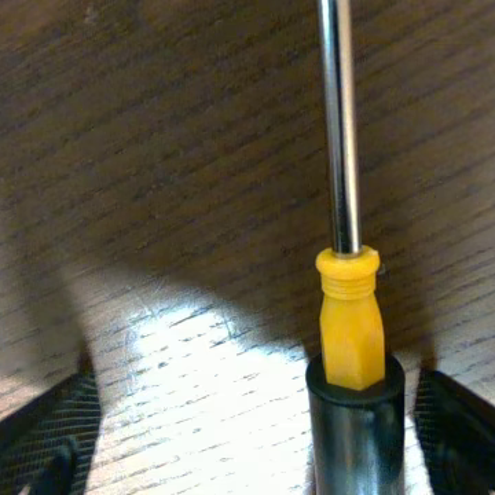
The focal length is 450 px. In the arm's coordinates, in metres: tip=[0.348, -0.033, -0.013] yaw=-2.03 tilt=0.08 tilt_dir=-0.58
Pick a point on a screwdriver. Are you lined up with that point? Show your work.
Screwdriver: at (355, 373)
Where the gripper would land: (253, 402)
Offset right in the picture ≈ 0.017 m
Offset up in the picture ≈ 0.018 m
Picture right, in the arm's axes = (cos(yaw), sin(yaw)) = (cos(-2.03), sin(-2.03)) = (-0.443, -0.896)
Picture up, in the arm's axes = (-sin(yaw), cos(yaw)) = (0.896, -0.443)
Move = offset right × picture right + offset up × picture up = 0.017 × (-0.443, -0.896) + 0.018 × (0.896, -0.443) = (0.009, -0.023) m
New position = tip + move = (0.348, -0.033) + (0.009, -0.023) = (0.357, -0.056) m
Length of the move = √(0.009² + (-0.023)²) = 0.025 m
Lined up (within 0.02 m)? 0.025 ≥ 0.02, so no
